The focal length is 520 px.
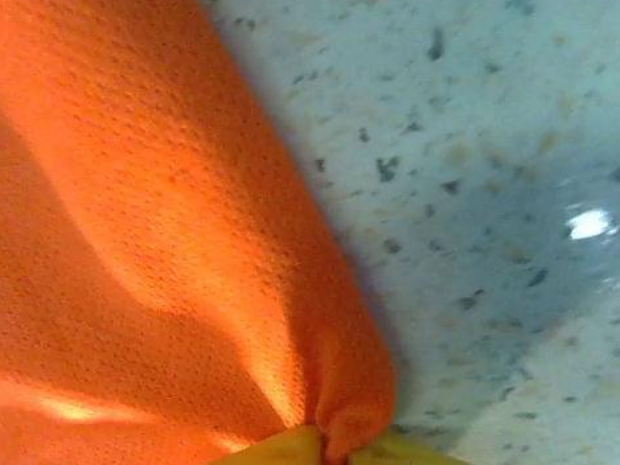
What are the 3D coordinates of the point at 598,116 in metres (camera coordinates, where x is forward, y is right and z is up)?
(0.064, 0.036, 0.015)

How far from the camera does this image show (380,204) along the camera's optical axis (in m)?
0.074

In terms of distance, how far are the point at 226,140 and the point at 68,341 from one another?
48mm

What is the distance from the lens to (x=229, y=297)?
0.081m

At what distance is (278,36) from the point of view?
0.223ft

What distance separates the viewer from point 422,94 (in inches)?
2.65

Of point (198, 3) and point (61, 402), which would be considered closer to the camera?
point (198, 3)

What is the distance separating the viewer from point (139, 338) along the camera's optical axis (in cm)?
8.9

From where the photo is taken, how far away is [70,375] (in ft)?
0.303

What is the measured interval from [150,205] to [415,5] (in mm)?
46

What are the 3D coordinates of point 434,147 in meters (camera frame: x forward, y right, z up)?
(0.070, 0.017, 0.011)

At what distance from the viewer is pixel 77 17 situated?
0.231 feet

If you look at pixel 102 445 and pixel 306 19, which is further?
pixel 102 445

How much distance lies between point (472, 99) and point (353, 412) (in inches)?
1.95

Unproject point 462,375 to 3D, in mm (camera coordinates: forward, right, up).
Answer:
(82, 25, -23)

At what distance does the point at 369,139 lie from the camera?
7.1cm

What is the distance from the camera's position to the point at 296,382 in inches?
3.25

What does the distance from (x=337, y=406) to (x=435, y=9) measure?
0.191ft

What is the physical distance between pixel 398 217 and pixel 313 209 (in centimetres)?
1.2

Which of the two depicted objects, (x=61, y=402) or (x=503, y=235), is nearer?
(x=503, y=235)

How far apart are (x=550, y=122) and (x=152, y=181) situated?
0.182 ft
